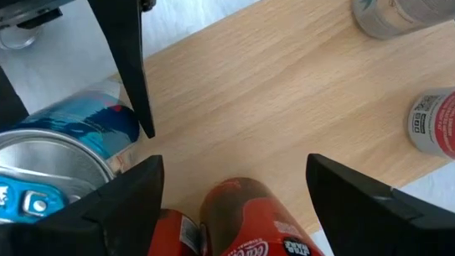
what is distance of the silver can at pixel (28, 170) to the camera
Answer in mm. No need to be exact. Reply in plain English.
The z-distance from the camera to the silver can at pixel (28, 170) is 103 millimeters.
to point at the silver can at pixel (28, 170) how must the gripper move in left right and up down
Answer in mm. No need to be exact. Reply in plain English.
Getting the TCP in line with the silver can at pixel (28, 170) takes 79 millimeters left and 3 millimeters up.
